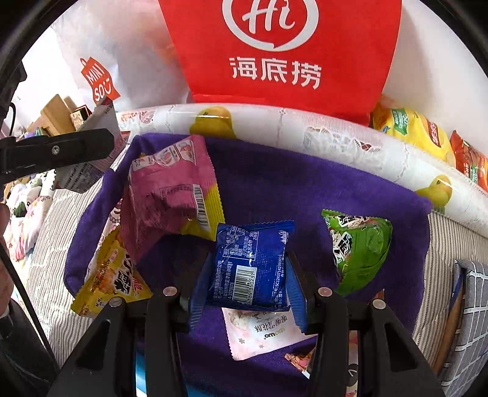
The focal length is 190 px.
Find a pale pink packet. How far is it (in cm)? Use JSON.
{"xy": [253, 333], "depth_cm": 11.3}
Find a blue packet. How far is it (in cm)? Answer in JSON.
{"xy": [248, 280], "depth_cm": 10.3}
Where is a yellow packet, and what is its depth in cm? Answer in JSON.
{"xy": [116, 276], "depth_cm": 9.9}
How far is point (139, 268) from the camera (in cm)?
15.8
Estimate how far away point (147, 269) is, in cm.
15.7
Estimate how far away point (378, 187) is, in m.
0.144
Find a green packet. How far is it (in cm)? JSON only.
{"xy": [361, 240], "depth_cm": 9.9}
